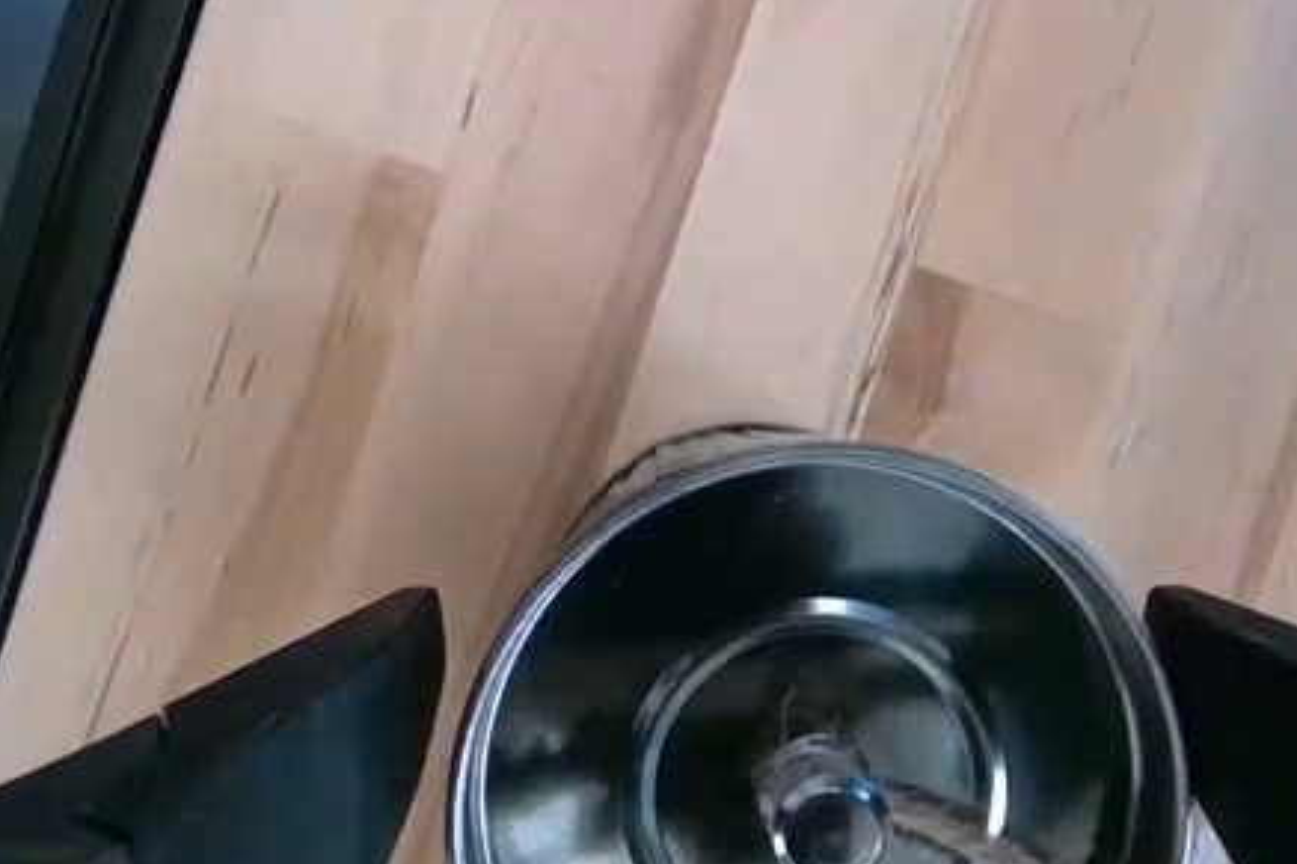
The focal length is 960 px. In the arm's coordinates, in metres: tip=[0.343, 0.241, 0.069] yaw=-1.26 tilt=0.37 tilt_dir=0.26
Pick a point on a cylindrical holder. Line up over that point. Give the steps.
Cylindrical holder: pixel (808, 711)
Spot straight below the gripper: (815, 619)
Error right in the picture ≈ -0.002 m
Error up in the picture ≈ -0.007 m
Picture right, in the arm's axes = (cos(yaw), sin(yaw)) = (cos(-1.26), sin(-1.26)) = (0.306, -0.952)
Picture up, in the arm's axes = (-sin(yaw), cos(yaw)) = (0.952, 0.306)
Move = error right × picture right + error up × picture up = -0.002 × (0.306, -0.952) + (-0.007) × (0.952, 0.306) = (-0.007, 0.000) m
Target = tip + move = (0.343, 0.241) + (-0.007, 0.000) = (0.336, 0.241) m
Length of the move = √((-0.007)² + 0.000²) = 0.007 m
Lined up before the move (within 0.02 m)? 0.007 < 0.02, so yes
